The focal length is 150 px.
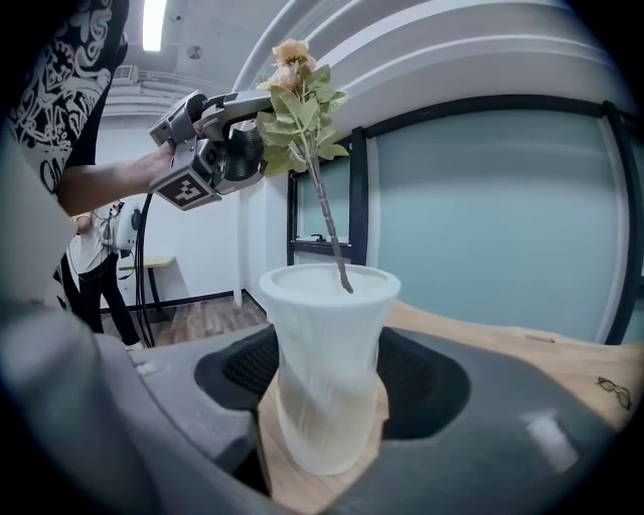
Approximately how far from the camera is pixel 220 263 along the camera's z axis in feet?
7.114

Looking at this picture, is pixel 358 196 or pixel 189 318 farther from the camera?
pixel 189 318

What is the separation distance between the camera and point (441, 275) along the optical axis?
29.07 inches

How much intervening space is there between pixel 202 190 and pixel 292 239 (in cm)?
162.9

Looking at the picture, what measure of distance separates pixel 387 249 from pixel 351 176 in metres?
0.588

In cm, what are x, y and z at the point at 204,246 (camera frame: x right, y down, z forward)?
(-181.3, -11.8, 200.4)

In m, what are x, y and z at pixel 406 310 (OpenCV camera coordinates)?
(0.330, 0.221, 0.541)

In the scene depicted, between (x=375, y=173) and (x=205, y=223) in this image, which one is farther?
(x=205, y=223)

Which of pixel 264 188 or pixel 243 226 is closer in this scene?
pixel 264 188

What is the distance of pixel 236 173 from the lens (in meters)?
0.150

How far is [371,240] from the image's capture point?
1.055m

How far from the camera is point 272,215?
161.3cm

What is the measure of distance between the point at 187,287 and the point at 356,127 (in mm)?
2898

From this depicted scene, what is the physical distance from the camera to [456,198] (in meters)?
0.639

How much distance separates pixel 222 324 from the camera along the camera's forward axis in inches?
59.79

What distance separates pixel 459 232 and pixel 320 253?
1.113m

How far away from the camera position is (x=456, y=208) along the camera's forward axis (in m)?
0.647

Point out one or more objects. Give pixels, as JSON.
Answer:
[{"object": "vase", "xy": [326, 362]}, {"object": "long stem", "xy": [331, 226]}]
